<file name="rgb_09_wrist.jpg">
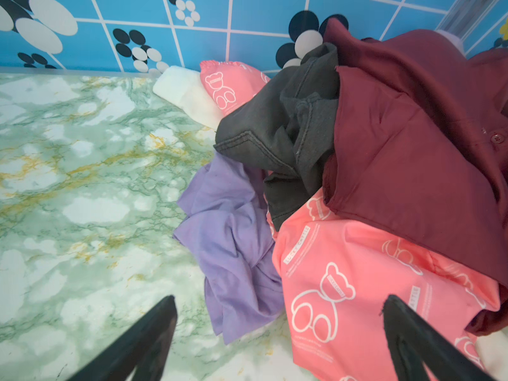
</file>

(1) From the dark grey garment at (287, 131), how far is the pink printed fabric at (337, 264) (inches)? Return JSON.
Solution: {"answer_in": 5.7}
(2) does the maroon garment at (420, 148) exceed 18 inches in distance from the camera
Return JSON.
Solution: {"answer": false}
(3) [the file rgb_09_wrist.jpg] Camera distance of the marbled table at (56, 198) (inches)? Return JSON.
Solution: {"answer_in": 13.3}
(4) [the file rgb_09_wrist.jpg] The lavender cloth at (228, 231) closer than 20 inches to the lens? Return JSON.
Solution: {"answer": true}
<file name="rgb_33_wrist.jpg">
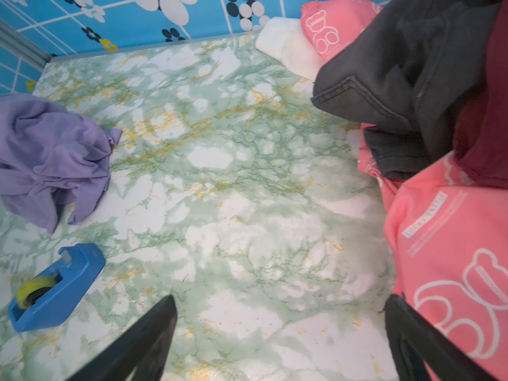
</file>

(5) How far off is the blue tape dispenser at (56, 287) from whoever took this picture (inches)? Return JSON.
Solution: {"answer_in": 13.4}
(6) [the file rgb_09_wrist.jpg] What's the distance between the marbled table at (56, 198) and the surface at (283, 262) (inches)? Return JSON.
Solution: {"answer_in": 13.4}
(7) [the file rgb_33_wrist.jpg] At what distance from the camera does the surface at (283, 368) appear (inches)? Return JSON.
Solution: {"answer_in": 9.7}
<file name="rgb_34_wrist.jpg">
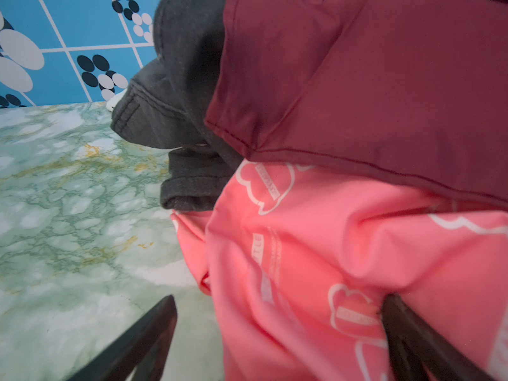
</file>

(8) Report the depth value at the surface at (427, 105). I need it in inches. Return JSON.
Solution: {"answer_in": 3.1}
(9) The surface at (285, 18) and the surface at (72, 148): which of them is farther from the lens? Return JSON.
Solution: {"answer": "surface at (72, 148)"}
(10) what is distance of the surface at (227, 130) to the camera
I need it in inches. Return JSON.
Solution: {"answer_in": 3.7}
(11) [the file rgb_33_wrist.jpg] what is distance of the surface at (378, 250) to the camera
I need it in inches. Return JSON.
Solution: {"answer_in": 9.6}
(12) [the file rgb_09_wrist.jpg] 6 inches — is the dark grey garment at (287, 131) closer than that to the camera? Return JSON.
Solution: {"answer": false}
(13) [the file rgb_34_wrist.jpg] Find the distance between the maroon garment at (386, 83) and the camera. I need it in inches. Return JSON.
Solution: {"answer_in": 3.3}
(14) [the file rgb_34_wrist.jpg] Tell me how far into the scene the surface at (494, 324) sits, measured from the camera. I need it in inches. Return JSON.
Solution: {"answer_in": 2.6}
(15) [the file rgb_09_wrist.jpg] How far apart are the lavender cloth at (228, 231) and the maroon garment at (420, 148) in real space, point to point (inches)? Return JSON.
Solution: {"answer_in": 8.8}
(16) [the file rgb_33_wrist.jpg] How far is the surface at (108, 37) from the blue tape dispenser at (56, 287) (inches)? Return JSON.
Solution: {"answer_in": 20.2}
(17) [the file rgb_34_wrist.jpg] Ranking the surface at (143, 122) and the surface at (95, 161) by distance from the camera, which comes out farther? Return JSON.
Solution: {"answer": "surface at (95, 161)"}
